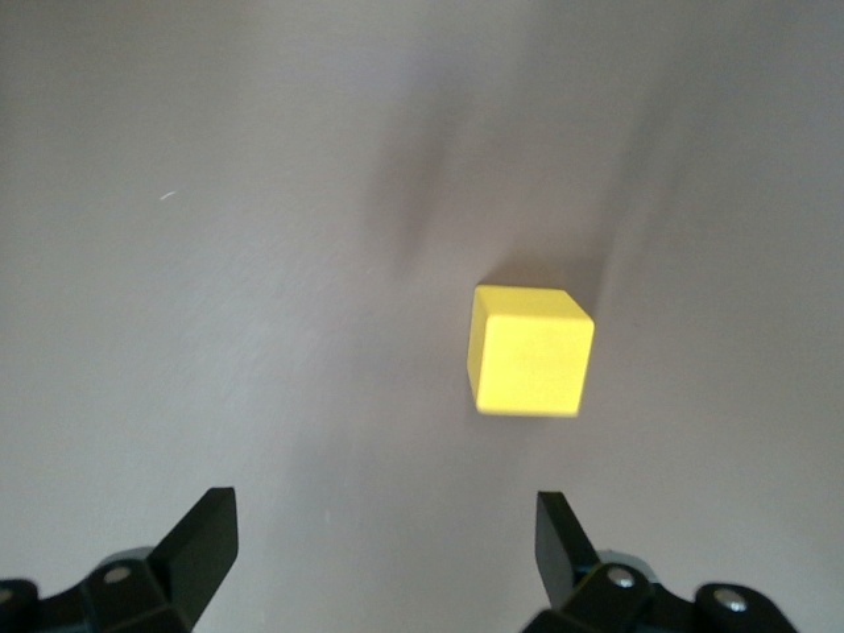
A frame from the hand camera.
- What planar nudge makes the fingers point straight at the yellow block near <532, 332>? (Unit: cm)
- right 6.1 centimeters / up 4.4 centimeters
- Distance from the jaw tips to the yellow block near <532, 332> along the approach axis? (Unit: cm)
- about 7.9 centimeters
